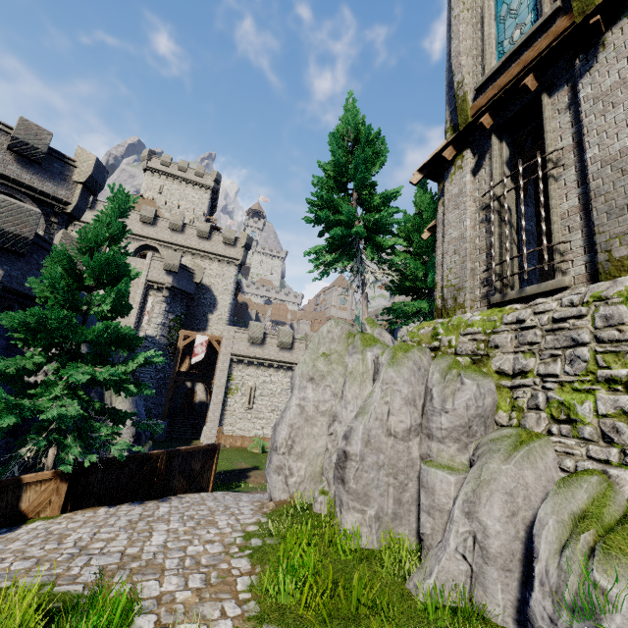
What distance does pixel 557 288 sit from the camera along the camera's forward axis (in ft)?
20.9

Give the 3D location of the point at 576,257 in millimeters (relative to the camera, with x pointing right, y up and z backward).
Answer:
(5241, 1127, -6270)

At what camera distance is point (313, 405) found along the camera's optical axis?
10.2m

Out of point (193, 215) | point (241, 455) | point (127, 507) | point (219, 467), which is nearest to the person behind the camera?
point (127, 507)

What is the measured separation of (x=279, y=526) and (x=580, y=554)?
188 inches

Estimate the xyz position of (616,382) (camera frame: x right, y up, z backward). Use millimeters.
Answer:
(4538, -1022, -4707)

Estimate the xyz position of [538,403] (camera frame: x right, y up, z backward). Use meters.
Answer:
(4.04, -1.62, -5.66)

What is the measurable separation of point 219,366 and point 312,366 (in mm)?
20471

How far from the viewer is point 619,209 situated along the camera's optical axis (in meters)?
5.55

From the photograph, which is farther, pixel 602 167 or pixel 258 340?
pixel 258 340

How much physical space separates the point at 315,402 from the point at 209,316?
94.4 feet

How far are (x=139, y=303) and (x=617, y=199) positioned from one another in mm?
32630

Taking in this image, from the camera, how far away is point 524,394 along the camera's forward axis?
6000mm

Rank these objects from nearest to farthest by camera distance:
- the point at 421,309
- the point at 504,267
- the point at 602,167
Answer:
1. the point at 602,167
2. the point at 504,267
3. the point at 421,309

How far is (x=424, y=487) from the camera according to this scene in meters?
5.61

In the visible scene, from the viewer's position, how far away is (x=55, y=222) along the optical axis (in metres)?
17.1

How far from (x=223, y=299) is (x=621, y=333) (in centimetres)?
3585

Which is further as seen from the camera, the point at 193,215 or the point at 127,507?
the point at 193,215

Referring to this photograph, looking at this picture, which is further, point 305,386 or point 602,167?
point 305,386

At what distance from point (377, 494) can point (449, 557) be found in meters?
1.72

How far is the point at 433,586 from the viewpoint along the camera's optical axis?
419 cm

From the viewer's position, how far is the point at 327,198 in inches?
579

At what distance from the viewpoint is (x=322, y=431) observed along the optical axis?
9570 millimetres
